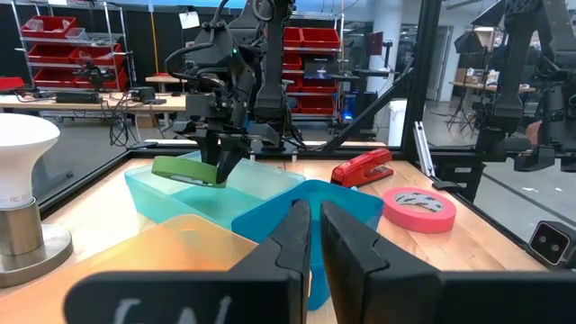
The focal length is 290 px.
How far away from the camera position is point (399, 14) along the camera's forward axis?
367.3cm

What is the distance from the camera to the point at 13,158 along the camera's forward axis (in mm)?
291

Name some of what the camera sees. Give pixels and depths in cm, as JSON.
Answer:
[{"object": "green tape roll", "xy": [184, 171], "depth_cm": 42.2}]

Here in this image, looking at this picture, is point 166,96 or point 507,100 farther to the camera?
point 166,96

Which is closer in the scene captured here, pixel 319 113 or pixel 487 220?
pixel 487 220

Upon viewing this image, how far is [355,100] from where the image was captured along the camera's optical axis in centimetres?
378.7

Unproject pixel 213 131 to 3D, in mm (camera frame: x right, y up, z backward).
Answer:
(-121, 52, -458)

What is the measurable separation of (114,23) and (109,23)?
8.3 cm

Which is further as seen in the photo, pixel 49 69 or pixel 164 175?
pixel 49 69

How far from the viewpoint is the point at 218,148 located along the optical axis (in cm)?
47.1

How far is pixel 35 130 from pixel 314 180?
1.156ft

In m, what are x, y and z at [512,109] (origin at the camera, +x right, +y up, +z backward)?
(0.543, 0.136, -0.706)

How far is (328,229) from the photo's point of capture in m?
0.09

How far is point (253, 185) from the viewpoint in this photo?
537 millimetres

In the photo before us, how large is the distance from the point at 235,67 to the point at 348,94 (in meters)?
3.49

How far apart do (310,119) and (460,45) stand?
7.217ft

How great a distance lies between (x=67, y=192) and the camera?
0.52 m

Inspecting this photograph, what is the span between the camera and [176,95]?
2.42 m
